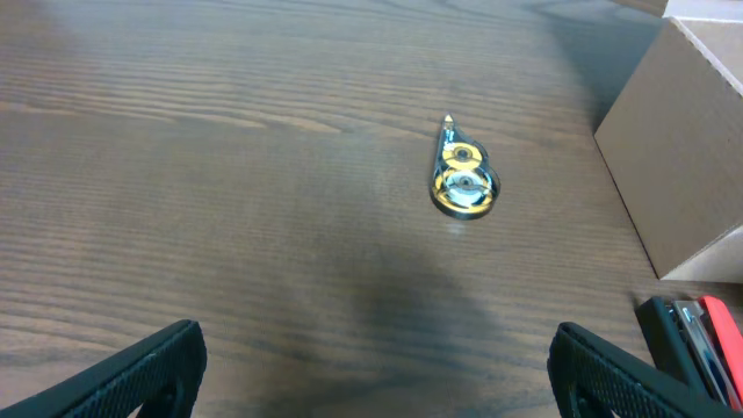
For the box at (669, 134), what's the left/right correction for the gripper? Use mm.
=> right: 179 mm
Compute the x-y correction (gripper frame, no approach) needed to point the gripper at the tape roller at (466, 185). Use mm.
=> right: 63 mm, down: 26 mm
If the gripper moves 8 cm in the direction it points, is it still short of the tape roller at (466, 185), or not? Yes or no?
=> yes
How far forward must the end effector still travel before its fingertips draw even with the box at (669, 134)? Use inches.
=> 6.0 in
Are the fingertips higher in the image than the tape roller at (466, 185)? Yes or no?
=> no
